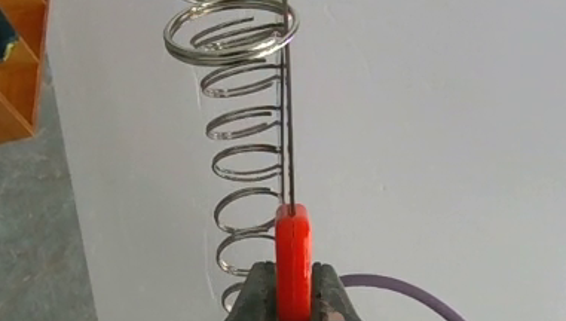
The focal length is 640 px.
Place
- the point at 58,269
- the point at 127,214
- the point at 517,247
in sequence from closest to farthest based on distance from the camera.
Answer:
1. the point at 58,269
2. the point at 517,247
3. the point at 127,214

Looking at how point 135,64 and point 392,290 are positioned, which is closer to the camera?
point 392,290

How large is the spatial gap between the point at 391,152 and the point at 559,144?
0.199 metres

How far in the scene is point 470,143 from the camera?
0.767 m

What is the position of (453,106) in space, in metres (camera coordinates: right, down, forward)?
(0.206, -0.065, 0.773)

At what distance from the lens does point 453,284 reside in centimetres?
75.6

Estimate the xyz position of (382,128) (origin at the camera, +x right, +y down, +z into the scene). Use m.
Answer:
(0.121, -0.038, 0.780)

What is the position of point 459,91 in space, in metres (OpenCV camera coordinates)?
(0.213, -0.083, 0.773)

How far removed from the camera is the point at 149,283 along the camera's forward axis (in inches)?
31.28

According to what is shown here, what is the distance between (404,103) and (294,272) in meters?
0.691

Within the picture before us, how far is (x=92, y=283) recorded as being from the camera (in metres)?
0.797

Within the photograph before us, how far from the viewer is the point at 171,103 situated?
809 millimetres

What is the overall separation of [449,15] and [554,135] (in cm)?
19.2

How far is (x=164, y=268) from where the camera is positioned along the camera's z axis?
0.794 m

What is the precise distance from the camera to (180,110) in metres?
0.807

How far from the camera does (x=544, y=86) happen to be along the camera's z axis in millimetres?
763

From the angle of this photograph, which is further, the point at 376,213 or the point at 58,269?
the point at 376,213

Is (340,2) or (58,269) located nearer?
(58,269)

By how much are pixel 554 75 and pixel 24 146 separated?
608 mm

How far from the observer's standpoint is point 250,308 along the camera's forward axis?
11.0 centimetres

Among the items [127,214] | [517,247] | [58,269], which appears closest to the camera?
[58,269]

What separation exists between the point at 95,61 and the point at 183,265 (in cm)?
27.9

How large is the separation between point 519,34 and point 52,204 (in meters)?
0.578
